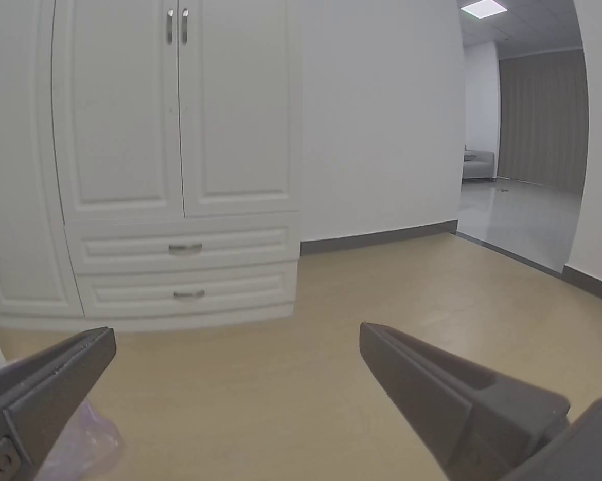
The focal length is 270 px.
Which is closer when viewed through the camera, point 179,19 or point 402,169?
point 179,19

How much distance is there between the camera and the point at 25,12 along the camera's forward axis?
0.33 meters

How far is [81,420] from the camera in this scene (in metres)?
0.34

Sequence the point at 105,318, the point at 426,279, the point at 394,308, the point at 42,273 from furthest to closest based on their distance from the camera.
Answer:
the point at 426,279
the point at 394,308
the point at 105,318
the point at 42,273

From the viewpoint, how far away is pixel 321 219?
5.357 ft

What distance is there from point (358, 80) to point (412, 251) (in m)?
1.13

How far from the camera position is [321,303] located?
120.6cm

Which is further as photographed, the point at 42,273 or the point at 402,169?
the point at 402,169

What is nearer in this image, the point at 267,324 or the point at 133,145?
the point at 133,145

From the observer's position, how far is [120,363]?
2.330ft

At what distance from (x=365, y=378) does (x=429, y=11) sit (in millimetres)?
2231

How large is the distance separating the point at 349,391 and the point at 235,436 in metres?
0.35

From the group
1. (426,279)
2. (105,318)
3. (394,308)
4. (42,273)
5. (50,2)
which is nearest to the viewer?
(50,2)

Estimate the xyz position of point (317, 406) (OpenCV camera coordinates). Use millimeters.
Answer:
(63, 463, 714)

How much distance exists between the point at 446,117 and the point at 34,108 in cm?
236.1

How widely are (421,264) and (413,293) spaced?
0.35 m

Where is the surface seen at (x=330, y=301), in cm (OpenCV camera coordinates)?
(13.6, 27.4, 122.2)

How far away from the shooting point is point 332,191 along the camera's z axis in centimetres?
159.4

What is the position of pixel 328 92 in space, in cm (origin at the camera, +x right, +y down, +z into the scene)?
(18.5, -80.9, 136.6)

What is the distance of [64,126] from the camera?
1.725 feet

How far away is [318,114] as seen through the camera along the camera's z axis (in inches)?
54.73

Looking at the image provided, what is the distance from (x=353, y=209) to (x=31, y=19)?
5.915 feet

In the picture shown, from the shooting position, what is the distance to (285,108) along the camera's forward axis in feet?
2.58
